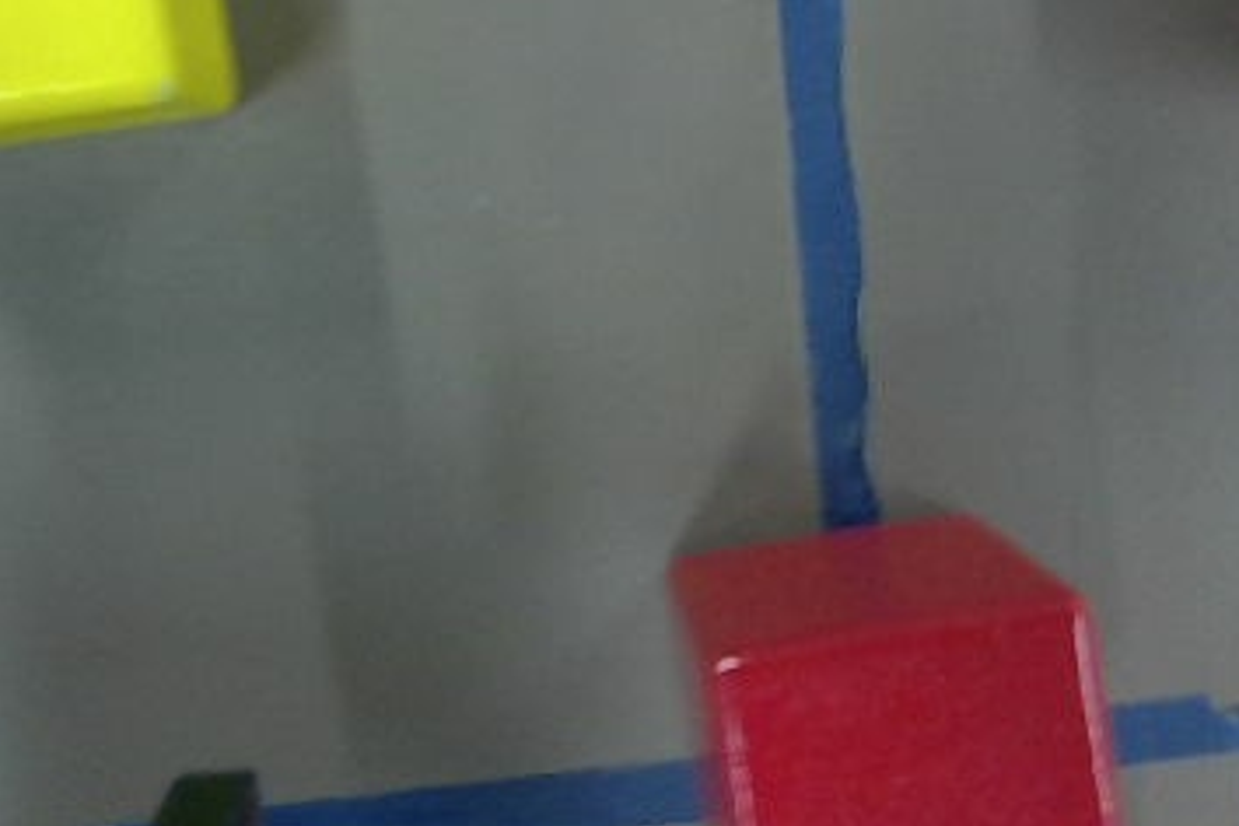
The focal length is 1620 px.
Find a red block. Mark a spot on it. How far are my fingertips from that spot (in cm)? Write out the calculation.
Where the fingertips would meet: pixel (743, 800), depth: about 16.0 cm
Red block: pixel (901, 677), depth: about 20.0 cm
Ahead = object depth - fingertip depth = 20.0 - 16.0 = 4.0 cm
Right of the fingertips: about 2.2 cm
Down from the fingertips: about -0.1 cm
Total distance = sqrt(ahead^2 + right^2 + down^2) = sqrt(4.0^2 + 2.2^2 + (-0.1)^2) = 4.6 cm
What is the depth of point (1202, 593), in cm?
26.6
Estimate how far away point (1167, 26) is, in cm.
26.0
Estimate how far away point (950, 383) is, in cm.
26.1
